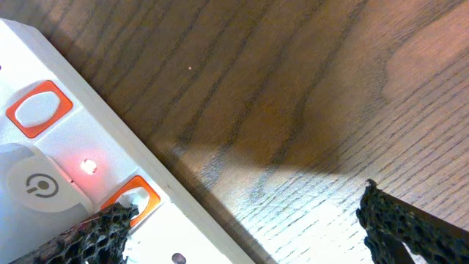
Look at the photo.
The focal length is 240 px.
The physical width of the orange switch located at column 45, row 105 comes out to 22 mm.
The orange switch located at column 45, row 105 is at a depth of 97 mm.
